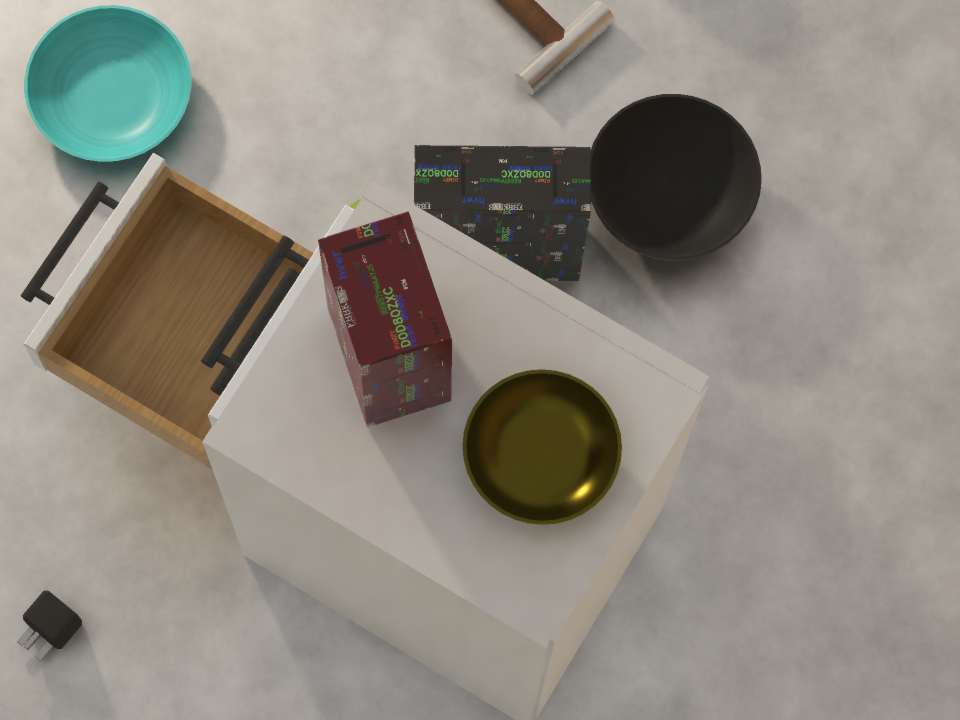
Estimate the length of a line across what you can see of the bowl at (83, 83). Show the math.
True size ≈ 15.8 cm
Edge pixels: (24, 83), (190, 83)
Size in the image = 190 − 24 = 166 px
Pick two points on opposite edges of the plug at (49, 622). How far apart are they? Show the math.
True size ≈ 5.4 cm
Edge pixels: (27, 649), (65, 604)
Size in the image = √((65 − 27)² + (649 − 604)²) = 59 px
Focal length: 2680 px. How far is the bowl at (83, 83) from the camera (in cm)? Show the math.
Distance from the camera = focal length × true size ÷ size in the image = 2680 × 15.8 ÷ 166 = 255.1 cm
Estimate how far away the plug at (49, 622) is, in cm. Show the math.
Distance from the camera = focal length × true size ÷ size in the image = 2680 × 5.4 ÷ 59 = 245.3 cm
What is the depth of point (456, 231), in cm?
209.2
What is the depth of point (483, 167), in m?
2.359
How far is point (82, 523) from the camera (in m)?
2.481
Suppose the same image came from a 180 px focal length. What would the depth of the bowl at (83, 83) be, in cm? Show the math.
Distance from the camera = focal length × true size ÷ size in the image = 180 × 15.8 ÷ 166 = 17.1 cm
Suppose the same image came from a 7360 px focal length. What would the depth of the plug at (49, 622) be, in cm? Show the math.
Distance from the camera = focal length × true size ÷ size in the image = 7360 × 5.4 ÷ 59 = 673.6 cm
